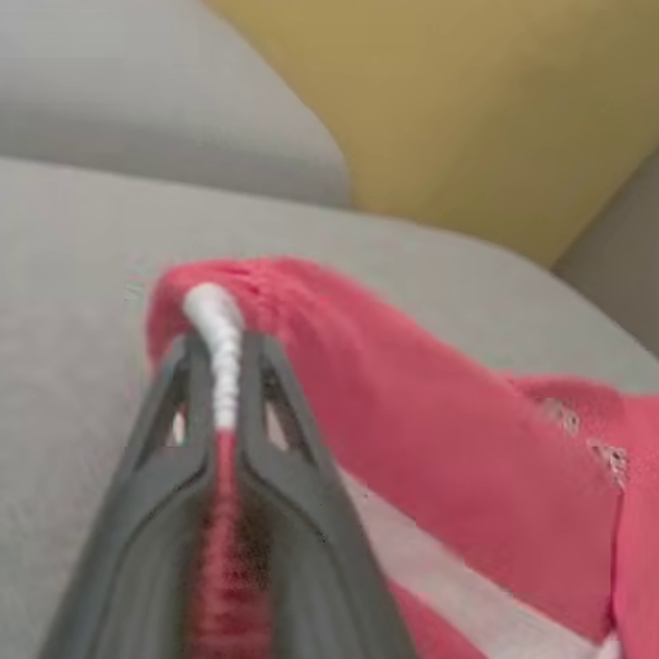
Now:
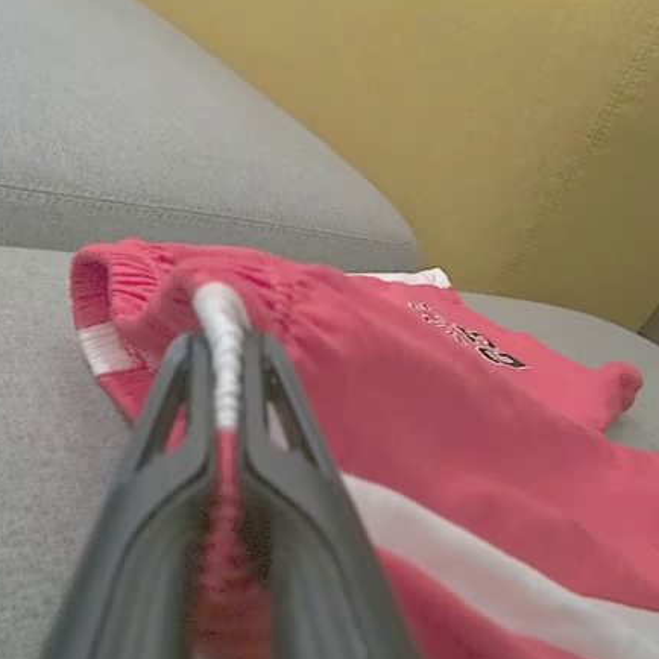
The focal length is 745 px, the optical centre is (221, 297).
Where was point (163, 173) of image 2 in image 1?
[95, 82]
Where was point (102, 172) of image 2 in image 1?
[33, 77]
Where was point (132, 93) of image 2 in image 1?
out of view
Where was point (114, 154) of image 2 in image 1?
[47, 60]
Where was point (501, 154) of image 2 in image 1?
[435, 85]
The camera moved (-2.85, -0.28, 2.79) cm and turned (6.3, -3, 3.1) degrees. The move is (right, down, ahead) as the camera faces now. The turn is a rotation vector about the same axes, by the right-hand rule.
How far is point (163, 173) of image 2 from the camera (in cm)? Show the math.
In image 1: (95, 82)
Lens distortion: small
Without the rotation = (95, 82) rotated by (-6.3, 3, -3.1) degrees = (129, 175)
Disparity in x = 129 − 163 = -34 px
Pixels from centre = 129 − 221 = -92 px
Depth = (focal length × move right − pixels from centre × move ahead) / disparity = (745 × (-2.85) − (-92) × 2.79) / (-34) = (-2123.25 − (-256.68)) / (-34) = -1866.57 / (-34) = 54.9 cm
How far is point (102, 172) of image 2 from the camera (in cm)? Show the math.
In image 1: (33, 77)
Lens distortion: small
Without the rotation = (33, 77) rotated by (-6.3, 3, -3.1) degrees = (69, 175)
Disparity in x = 69 − 102 = -33 px
Pixels from centre = 69 − 221 = -152 px
Depth = (focal length × move right − pixels from centre × move ahead) / disparity = (745 × (-2.85) − (-152) × 2.79) / (-33) = (-2123.25 − (-424.08)) / (-33) = -1699.17 / (-33) = 51.5 cm
